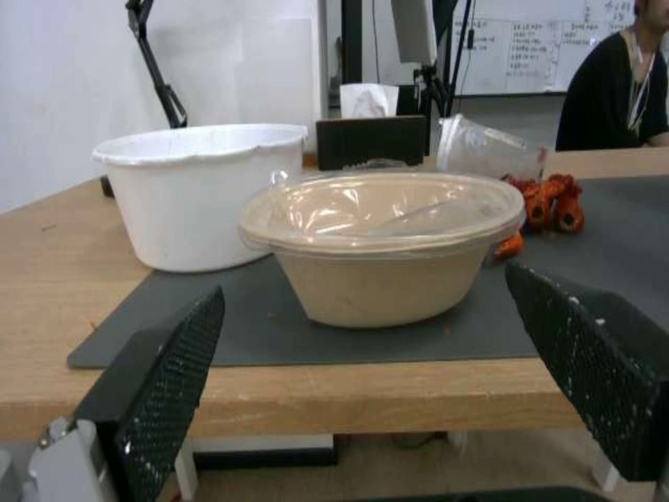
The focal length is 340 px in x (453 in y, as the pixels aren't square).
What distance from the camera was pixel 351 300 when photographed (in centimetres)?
22.1

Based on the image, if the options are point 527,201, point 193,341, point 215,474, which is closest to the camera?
point 193,341

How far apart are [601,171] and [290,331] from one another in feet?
2.196

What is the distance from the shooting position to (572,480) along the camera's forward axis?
1041 mm

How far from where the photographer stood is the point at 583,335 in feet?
0.271

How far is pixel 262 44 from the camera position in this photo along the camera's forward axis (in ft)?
2.355

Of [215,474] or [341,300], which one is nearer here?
[341,300]

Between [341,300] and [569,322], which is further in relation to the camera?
[341,300]

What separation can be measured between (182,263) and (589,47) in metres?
3.019

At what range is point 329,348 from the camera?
231 millimetres

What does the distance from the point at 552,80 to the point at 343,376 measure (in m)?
2.894

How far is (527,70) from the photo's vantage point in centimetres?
239.7

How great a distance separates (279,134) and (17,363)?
0.317m

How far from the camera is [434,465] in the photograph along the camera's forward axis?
1095 millimetres

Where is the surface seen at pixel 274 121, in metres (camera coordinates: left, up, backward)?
(0.132, 0.225, -0.762)

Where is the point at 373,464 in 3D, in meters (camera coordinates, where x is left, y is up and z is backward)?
(-0.132, -0.512, -1.107)

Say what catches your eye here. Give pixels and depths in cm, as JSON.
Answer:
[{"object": "beige bowl", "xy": [383, 278], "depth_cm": 20.7}]

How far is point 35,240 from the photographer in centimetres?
43.3
